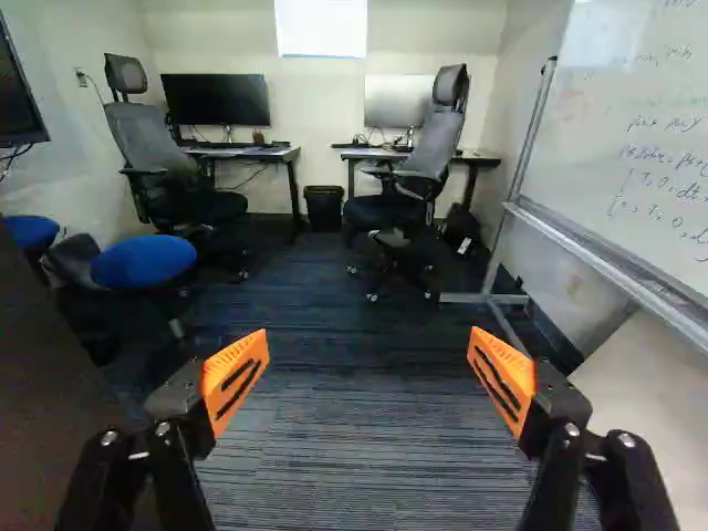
Input: For the whiteboard at (617, 163), the stationary target, which direction must the black bin at (323, 199) be moved horizontally in the image?
Output: right
Input: In terms of the image's left and right, which way does the black bin at (323, 199) go to reach the monitor?
Output: left
Input: quick one: in the image, would the black bin at (323, 199) go down or up to get to the monitor?
Output: up
Input: If the monitor stays put, does the whiteboard at (617, 163) need a nudge closer to the camera or farther from the camera to meet it?
Output: farther
Input: The whiteboard at (617, 163) is staying where it is; to get the black bin at (323, 199) there, must it go farther from the camera or closer to it?
Output: closer
